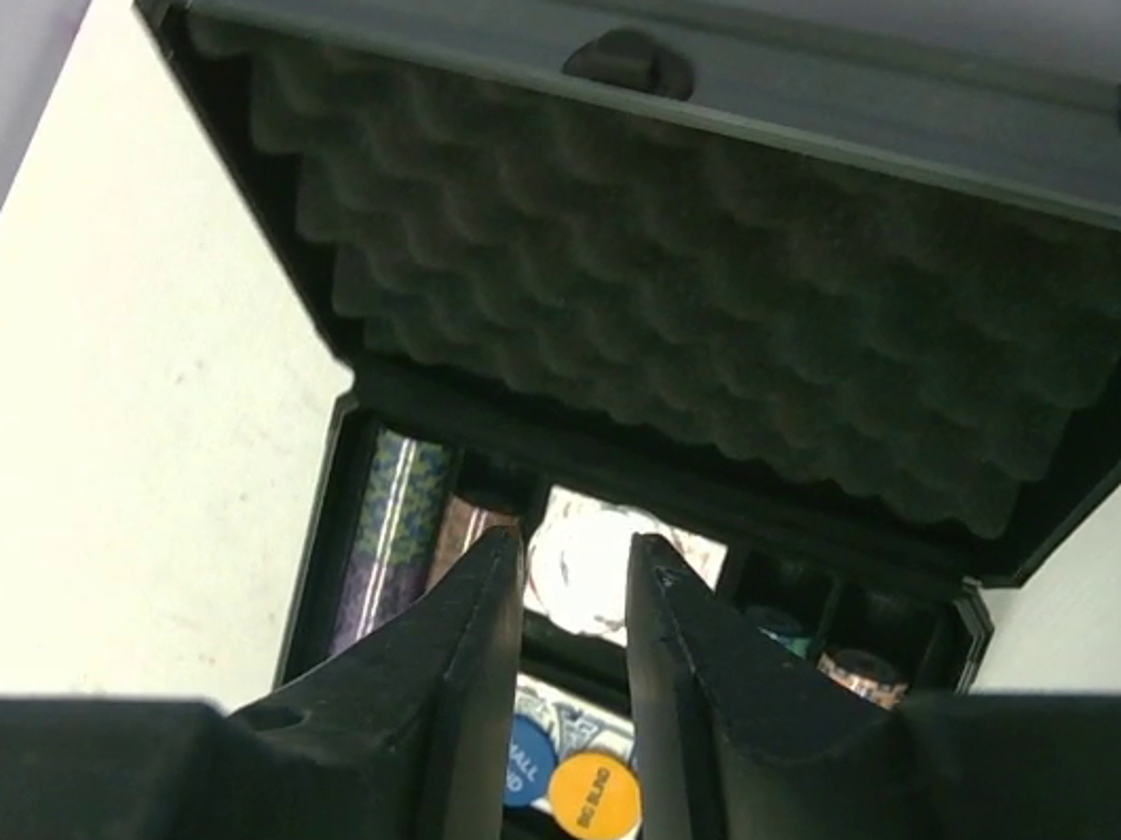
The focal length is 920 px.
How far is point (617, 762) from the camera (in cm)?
45.5
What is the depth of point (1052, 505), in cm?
31.5
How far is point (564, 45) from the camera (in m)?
0.234
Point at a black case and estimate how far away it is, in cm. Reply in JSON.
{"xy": [1113, 201], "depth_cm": 19.7}
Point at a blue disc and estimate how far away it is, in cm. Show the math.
Pixel: (530, 748)
Edge pixels: (527, 805), (535, 723)
Size in pixels = √((535 − 527)² + (805 − 723)²) = 82 px
Real size ≈ 4.4 cm
Depth = focal length × real size ÷ size in pixels = 920 × 4.4 ÷ 82 = 49.4 cm
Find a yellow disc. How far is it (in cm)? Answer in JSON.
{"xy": [592, 790], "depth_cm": 46.0}
